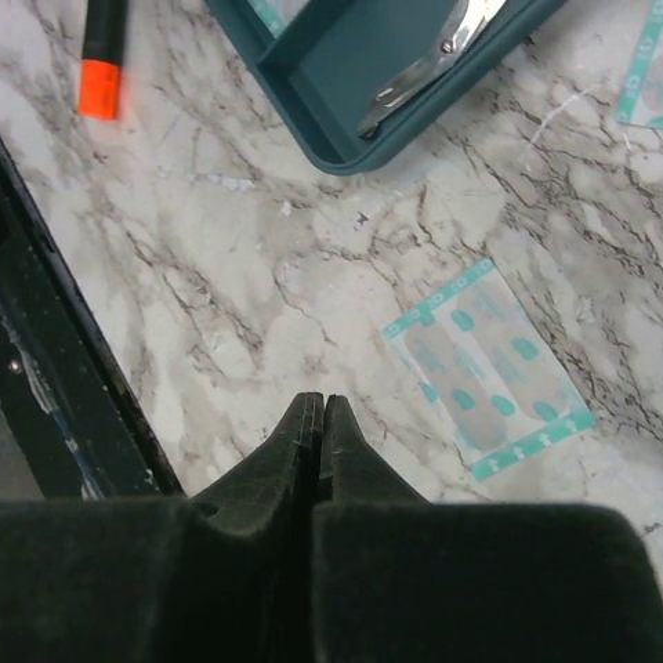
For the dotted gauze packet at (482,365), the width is 6 centimeters.
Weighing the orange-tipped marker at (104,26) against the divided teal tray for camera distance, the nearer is the divided teal tray.
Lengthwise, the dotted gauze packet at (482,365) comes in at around 9 centimeters.
